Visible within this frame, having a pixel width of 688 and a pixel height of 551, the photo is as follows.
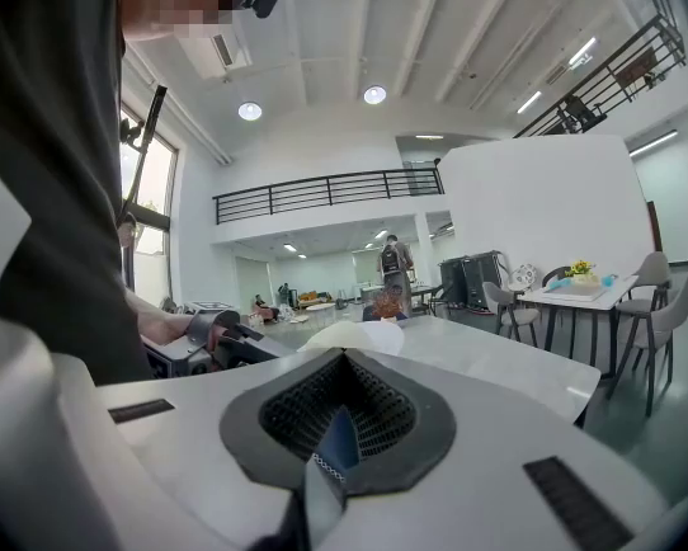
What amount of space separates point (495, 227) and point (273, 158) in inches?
215.55

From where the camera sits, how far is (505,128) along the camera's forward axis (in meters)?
4.457

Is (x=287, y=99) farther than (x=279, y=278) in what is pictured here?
No

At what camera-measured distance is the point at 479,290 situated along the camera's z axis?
301.6 centimetres

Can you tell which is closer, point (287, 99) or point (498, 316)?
point (498, 316)

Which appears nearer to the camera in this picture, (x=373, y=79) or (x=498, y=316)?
(x=498, y=316)

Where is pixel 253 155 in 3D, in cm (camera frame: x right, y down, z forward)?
(-250.2, -323.0, 434.7)

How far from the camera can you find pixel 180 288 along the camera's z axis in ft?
10.143

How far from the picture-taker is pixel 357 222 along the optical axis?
4.640 meters

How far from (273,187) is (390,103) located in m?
4.354

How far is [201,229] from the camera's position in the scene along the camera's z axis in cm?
380.0

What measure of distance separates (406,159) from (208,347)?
23.451ft

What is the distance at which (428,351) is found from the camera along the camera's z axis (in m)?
0.792

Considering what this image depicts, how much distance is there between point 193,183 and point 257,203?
5.290 ft

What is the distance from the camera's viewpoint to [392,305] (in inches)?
44.85

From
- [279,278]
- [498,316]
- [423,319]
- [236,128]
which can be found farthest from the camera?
[279,278]

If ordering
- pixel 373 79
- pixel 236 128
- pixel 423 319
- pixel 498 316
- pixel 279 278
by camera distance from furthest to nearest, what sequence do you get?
pixel 279 278 → pixel 236 128 → pixel 373 79 → pixel 498 316 → pixel 423 319

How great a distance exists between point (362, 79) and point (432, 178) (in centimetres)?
338.7

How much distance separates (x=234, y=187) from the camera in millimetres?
4368

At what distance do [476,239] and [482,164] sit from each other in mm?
1586

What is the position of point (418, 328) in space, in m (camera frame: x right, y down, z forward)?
(0.449, 0.326, 1.118)

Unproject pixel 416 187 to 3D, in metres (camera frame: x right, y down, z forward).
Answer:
(1.978, -2.346, 4.641)

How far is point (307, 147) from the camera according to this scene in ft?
14.410
